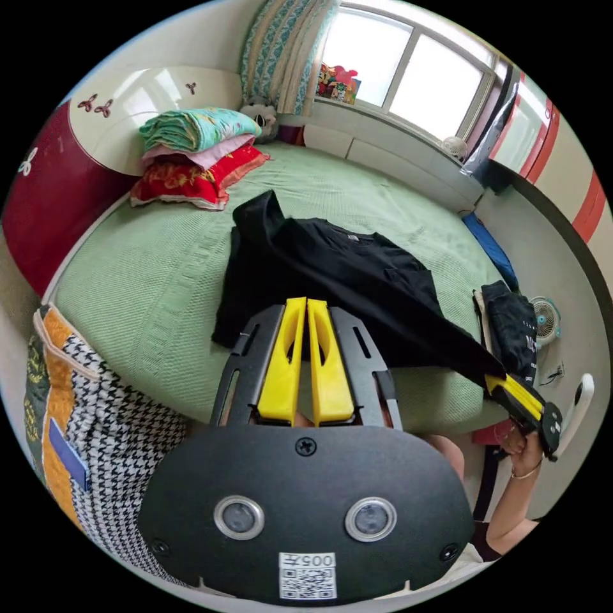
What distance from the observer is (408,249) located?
0.491m

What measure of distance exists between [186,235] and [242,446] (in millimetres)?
453

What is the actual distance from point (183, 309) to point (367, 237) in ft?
1.523

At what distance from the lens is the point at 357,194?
0.637 metres

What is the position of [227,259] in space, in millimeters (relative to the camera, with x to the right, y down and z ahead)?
(-160, -103, 327)

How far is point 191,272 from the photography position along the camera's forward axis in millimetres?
298

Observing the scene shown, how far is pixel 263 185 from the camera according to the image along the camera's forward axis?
0.527 metres

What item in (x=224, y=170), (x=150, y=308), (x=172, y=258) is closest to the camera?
(x=150, y=308)

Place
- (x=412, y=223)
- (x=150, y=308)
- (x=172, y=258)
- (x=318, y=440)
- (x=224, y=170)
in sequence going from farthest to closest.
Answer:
(x=412, y=223) > (x=224, y=170) > (x=172, y=258) > (x=150, y=308) > (x=318, y=440)

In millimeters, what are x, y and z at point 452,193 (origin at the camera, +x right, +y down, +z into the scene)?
(1145, -940, 963)

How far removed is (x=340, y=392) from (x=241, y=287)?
0.259 m

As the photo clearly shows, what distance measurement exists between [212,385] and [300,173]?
0.823 m

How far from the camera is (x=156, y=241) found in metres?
0.315

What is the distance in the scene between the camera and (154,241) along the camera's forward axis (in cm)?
31.4

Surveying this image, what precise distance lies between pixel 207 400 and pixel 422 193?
1636 millimetres

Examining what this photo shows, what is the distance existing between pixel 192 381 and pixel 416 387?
0.386 metres

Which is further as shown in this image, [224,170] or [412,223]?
[412,223]

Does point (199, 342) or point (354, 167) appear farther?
point (354, 167)

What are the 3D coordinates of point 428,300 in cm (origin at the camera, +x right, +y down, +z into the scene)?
(29.4, -2.7, 38.2)

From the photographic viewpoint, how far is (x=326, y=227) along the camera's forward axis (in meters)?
0.398

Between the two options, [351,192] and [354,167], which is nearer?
[351,192]

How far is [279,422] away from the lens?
0.202ft

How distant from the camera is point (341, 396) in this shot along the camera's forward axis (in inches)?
2.67
